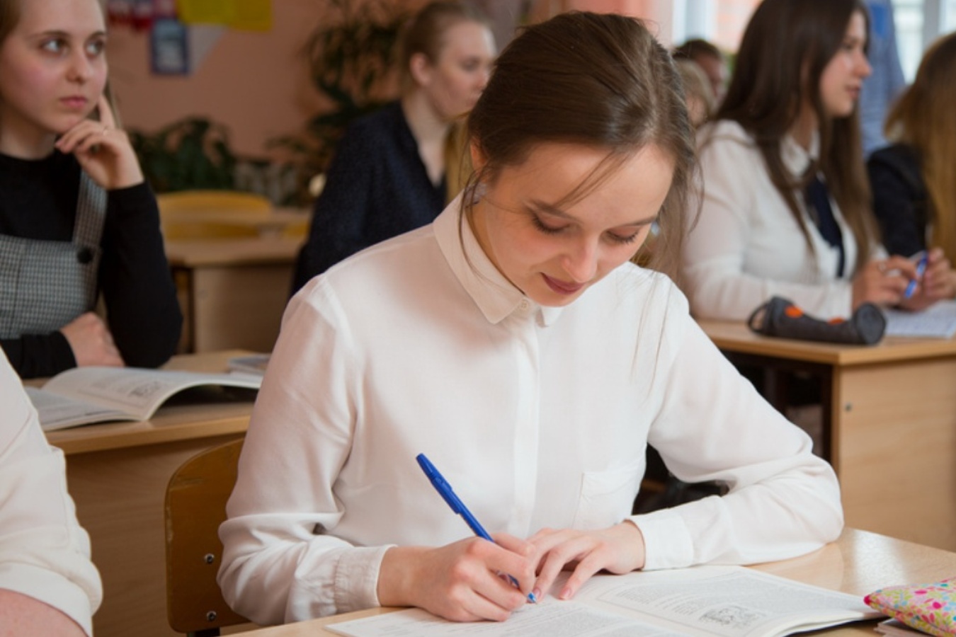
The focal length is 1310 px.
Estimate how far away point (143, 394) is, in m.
1.848
